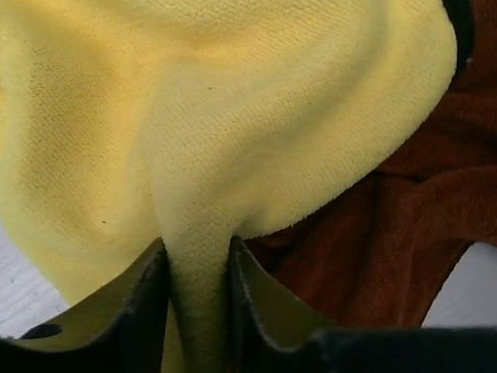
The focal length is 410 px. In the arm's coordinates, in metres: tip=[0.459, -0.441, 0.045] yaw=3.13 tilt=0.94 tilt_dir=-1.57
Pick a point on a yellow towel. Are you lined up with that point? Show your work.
Yellow towel: pixel (186, 82)
Spot straight below the gripper: (200, 242)
Offset right in the picture ~ -0.005 m
Offset up in the picture ~ 0.057 m
Picture right, in the arm's axes = (cos(yaw), sin(yaw)) = (cos(3.13), sin(3.13)) = (-1.000, 0.012)
Picture up, in the arm's axes = (-sin(yaw), cos(yaw)) = (-0.012, -1.000)
Move = offset right * picture right + offset up * picture up = -0.005 * (-1.000, 0.012) + 0.057 * (-0.012, -1.000) = (0.004, -0.057) m
Target = tip + move = (0.459, -0.441) + (0.004, -0.057) = (0.463, -0.498) m
Length of the move = sqrt(0.004**2 + (-0.057)**2) = 0.057 m
Lined up (within 0.02 m)? 0.057 >= 0.02, so no
